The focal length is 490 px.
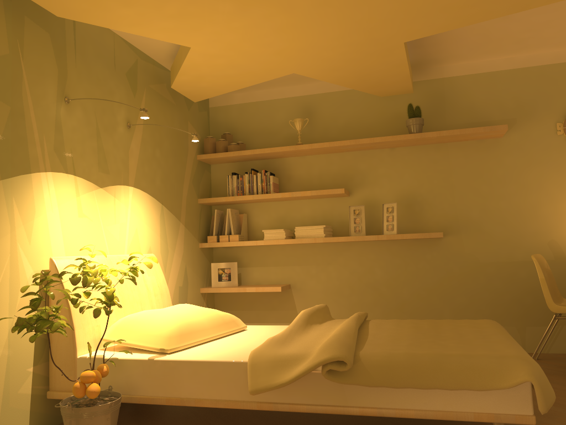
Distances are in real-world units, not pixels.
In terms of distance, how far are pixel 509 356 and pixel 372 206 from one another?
2.42m

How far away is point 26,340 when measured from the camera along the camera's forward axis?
2.45m

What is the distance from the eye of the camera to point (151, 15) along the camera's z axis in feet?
8.56

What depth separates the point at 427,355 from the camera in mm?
2026

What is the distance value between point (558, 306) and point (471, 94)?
1870 mm

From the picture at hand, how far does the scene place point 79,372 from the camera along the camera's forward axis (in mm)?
2471

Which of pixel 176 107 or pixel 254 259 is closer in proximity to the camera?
pixel 176 107

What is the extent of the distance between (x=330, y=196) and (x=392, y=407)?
2445mm

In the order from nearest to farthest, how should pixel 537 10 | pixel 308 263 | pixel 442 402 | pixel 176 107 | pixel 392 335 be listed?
pixel 442 402
pixel 392 335
pixel 537 10
pixel 176 107
pixel 308 263

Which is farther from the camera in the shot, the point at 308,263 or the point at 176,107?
the point at 308,263

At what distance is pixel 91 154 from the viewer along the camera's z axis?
302cm

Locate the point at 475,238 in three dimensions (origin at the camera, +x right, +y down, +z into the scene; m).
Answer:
(1.59, 0.22, 4.04)

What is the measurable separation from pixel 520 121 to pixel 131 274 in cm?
324

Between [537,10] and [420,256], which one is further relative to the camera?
[420,256]

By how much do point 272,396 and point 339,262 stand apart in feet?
7.38

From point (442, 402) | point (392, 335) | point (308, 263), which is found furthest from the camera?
point (308, 263)

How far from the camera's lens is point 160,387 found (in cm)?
234

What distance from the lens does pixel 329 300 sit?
4342 millimetres

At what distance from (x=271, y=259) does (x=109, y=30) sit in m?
2.32

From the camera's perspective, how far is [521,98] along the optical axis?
13.2 feet

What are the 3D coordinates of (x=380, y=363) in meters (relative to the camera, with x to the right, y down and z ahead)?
(0.40, 0.63, 2.04)

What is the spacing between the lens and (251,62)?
3.32m

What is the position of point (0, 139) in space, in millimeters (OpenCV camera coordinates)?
(-1365, -354, 2370)
